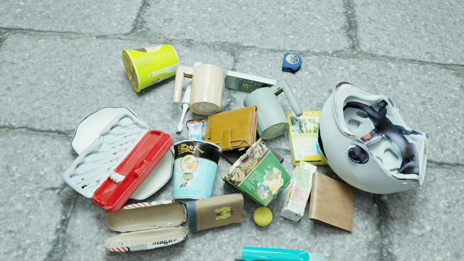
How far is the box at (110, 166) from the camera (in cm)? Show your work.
Endpoints: (78, 124), (168, 180)
Actual size ≈ 22.5 cm
Size in pixels = √((168 - 78)² + (180 - 124)²) = 106 px
Focal length ≈ 330 px
Distance from the camera = focal length · actual size / size in pixels = 330 · 22.5 / 106 = 70.0 cm
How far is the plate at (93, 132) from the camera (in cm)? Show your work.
Endpoints: (86, 116), (166, 183)
Actual size ≈ 24.0 cm
Size in pixels = √((166 - 86)² + (183 - 116)²) = 104 px
Distance from the camera = focal length · actual size / size in pixels = 330 · 24.0 / 104 = 76.2 cm
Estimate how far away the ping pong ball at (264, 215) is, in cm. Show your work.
Endpoints: (262, 206), (262, 226)
Actual size ≈ 4.2 cm
Size in pixels = 226 - 206 = 20 px
Distance from the camera = focal length · actual size / size in pixels = 330 · 4.2 / 20 = 69.3 cm
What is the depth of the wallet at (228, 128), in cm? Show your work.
Endpoints: (206, 128), (256, 128)
Actual size ≈ 11.8 cm
Size in pixels = 256 - 206 = 50 px
Distance from the camera = focal length · actual size / size in pixels = 330 · 11.8 / 50 = 77.9 cm
